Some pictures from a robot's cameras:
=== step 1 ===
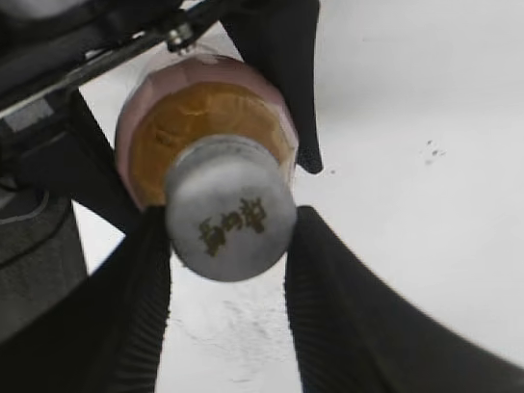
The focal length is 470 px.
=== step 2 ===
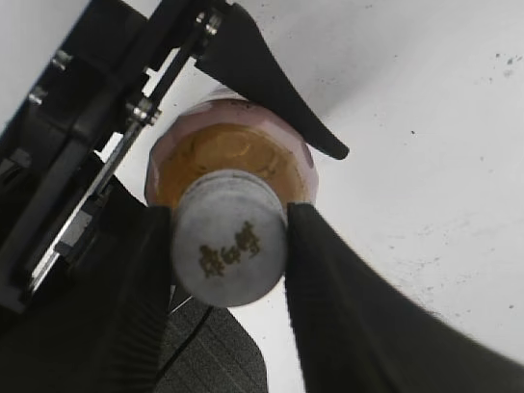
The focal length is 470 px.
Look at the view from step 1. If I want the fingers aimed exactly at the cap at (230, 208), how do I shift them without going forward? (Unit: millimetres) left: 0 millimetres, up: 21 millimetres
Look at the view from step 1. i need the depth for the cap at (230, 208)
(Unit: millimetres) 97 millimetres
